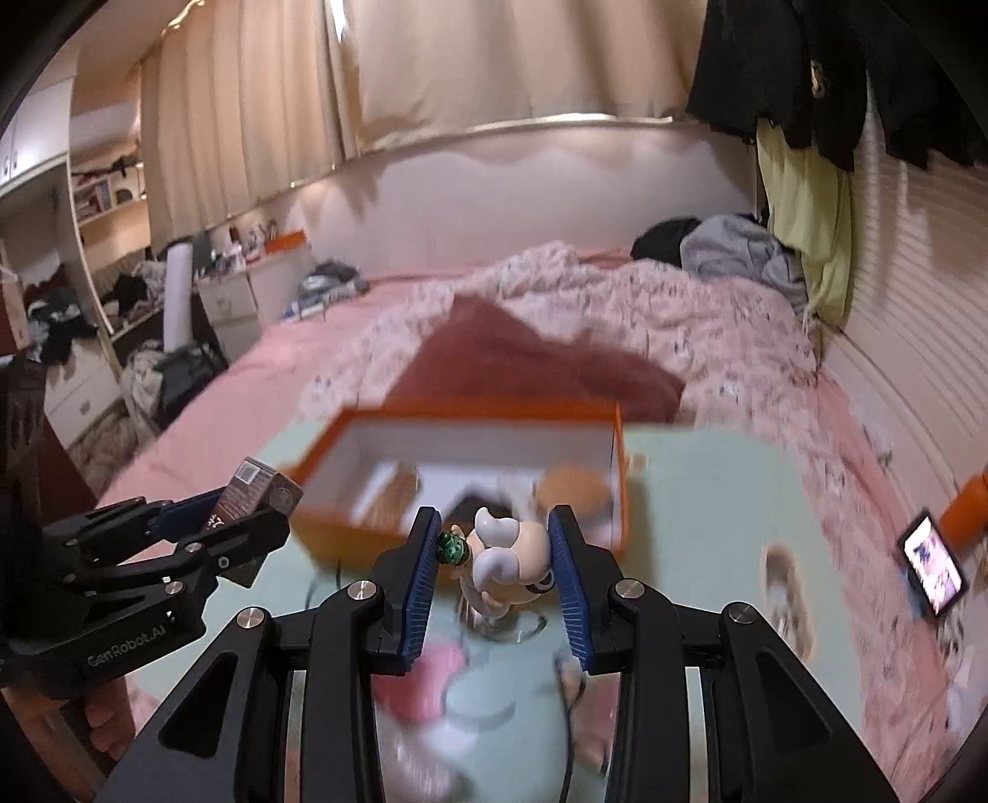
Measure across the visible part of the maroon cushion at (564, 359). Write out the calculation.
Actual size ≈ 33.0 cm
Endpoints: (419, 348), (661, 367)
Apparent size = √((661 - 419)² + (367 - 348)²) = 243 px
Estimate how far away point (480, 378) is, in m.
0.423
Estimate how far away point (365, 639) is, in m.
0.067
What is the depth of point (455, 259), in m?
1.442
